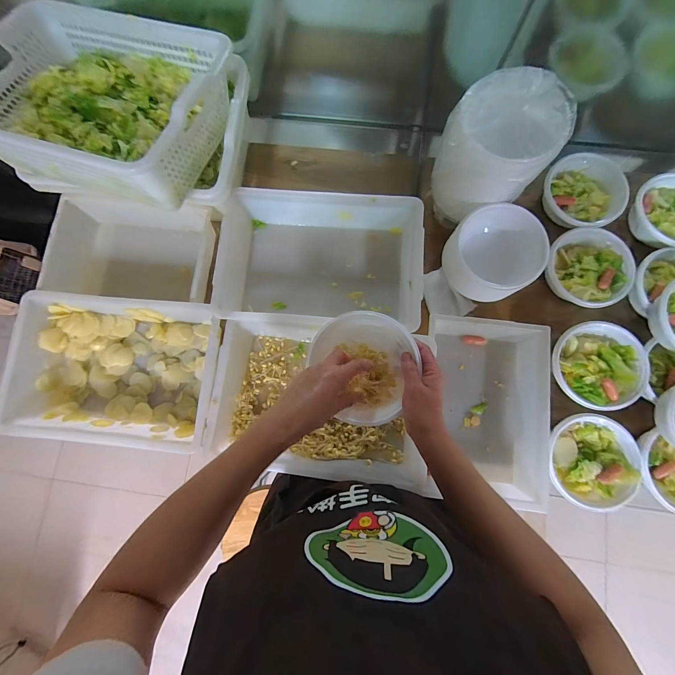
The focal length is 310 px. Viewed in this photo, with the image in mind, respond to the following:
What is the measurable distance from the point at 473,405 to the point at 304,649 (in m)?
0.568

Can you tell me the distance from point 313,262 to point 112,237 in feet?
1.596

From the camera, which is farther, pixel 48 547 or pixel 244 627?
pixel 48 547

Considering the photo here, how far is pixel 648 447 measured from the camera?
57.5 centimetres

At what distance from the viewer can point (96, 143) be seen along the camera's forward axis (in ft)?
1.874

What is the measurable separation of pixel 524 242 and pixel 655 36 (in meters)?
0.629

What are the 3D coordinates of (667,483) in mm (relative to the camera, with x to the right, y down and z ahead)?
(627, 277, 585)

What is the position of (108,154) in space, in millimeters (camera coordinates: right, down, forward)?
(-419, -336, 562)

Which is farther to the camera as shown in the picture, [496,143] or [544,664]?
[496,143]

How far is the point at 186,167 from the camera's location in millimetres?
536

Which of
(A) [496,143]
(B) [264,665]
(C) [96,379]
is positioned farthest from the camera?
(C) [96,379]

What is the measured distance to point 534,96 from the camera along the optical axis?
1.487 feet

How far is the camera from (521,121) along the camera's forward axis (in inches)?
17.93

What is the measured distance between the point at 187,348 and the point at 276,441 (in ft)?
1.405

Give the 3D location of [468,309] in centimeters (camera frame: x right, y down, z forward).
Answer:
(28.3, -6.0, 66.4)

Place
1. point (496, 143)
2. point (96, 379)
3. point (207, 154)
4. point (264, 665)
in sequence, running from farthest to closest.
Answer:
point (96, 379) → point (207, 154) → point (496, 143) → point (264, 665)

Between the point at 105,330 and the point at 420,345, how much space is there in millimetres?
668

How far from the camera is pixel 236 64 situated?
2.033 ft

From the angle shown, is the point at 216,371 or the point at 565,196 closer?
the point at 216,371

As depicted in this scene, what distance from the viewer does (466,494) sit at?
365mm

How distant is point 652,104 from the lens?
0.655 meters

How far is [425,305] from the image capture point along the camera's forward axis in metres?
0.683

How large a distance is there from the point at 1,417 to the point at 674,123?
1.507 metres
